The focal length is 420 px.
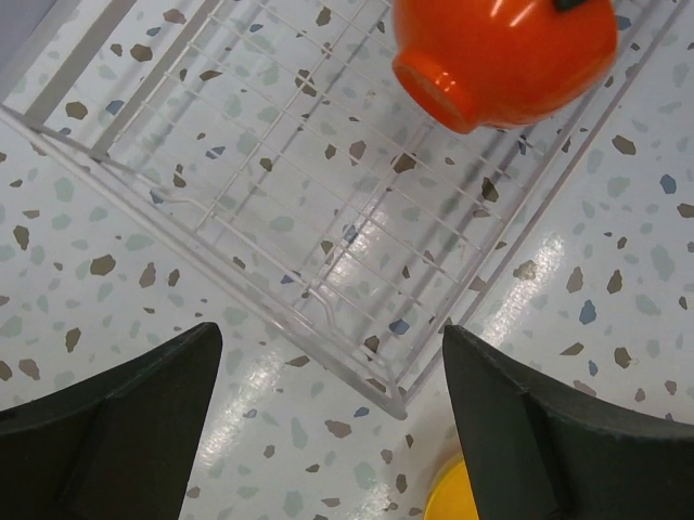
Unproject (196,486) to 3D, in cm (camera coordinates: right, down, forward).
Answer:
(-12.0, 17.1, 31.9)

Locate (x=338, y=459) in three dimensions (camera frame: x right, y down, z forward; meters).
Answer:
(-0.011, 0.149, 0.319)

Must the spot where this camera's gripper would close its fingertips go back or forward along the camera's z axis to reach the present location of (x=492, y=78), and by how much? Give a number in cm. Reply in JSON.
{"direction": "forward", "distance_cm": 2.6}

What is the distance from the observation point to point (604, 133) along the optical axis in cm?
33.4

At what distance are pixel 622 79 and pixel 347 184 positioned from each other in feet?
0.781

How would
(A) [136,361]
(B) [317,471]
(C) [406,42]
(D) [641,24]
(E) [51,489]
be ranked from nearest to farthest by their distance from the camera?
1. (E) [51,489]
2. (A) [136,361]
3. (C) [406,42]
4. (B) [317,471]
5. (D) [641,24]

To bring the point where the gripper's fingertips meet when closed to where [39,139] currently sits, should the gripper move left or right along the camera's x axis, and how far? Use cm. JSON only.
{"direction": "left", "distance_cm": 13.8}

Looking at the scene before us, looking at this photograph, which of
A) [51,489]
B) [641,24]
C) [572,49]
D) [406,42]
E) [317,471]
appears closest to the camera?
[51,489]

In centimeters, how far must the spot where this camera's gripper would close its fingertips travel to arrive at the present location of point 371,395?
8.3

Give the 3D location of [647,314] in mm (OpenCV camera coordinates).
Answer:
(227, 40, 323)

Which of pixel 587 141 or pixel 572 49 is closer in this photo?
pixel 572 49

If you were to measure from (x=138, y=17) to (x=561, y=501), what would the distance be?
1.401ft

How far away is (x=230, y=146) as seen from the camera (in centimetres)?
33.8

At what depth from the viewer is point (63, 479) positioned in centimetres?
6.7

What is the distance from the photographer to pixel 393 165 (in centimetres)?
33.3

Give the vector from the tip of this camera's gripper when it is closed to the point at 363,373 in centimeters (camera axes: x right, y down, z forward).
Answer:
(1.6, 6.0, 17.6)

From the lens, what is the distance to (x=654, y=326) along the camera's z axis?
0.322m

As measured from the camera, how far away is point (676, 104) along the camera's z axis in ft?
1.097

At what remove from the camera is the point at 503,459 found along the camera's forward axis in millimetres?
91

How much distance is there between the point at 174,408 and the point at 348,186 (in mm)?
250

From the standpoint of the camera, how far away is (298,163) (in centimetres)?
33.7

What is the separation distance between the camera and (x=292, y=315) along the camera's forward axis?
12.91 inches

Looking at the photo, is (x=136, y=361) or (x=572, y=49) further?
(x=572, y=49)

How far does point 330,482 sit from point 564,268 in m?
0.244

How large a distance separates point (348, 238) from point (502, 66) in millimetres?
184

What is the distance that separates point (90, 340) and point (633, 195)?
1.452 ft

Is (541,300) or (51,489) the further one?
(541,300)
